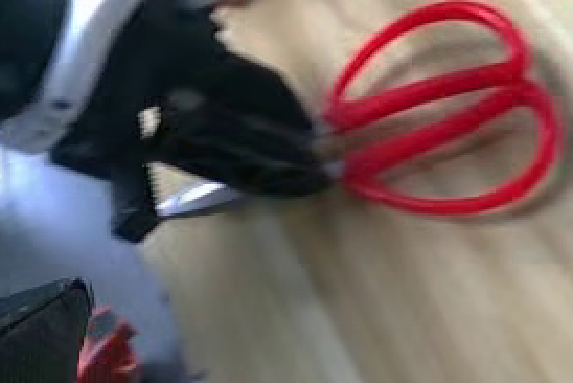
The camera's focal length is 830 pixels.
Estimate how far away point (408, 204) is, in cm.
31.4
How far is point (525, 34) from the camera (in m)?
0.342
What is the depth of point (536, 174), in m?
0.304
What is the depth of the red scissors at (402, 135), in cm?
31.3
